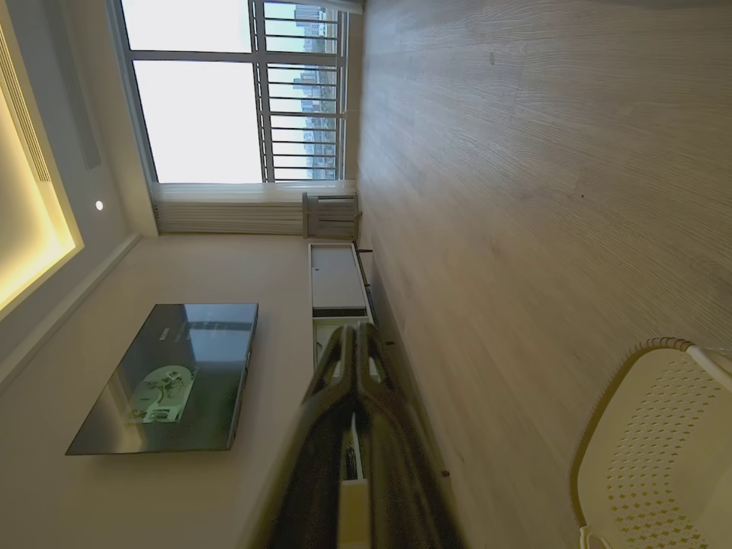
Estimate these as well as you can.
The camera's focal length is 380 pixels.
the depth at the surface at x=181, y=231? The surface at x=181, y=231 sits 4.16 m from the camera.
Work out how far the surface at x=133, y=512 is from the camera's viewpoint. The surface at x=133, y=512 is at a depth of 1.53 m.
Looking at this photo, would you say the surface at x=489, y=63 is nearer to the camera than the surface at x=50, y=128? Yes.
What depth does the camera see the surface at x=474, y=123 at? Along the camera's viewing axis, the surface at x=474, y=123 is 1.14 m out.
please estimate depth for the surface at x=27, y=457 Relative to the camera, the surface at x=27, y=457 sits at a depth of 1.75 m.
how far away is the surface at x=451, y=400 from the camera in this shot The range from the camera to the surface at x=451, y=400 is 1.40 m.
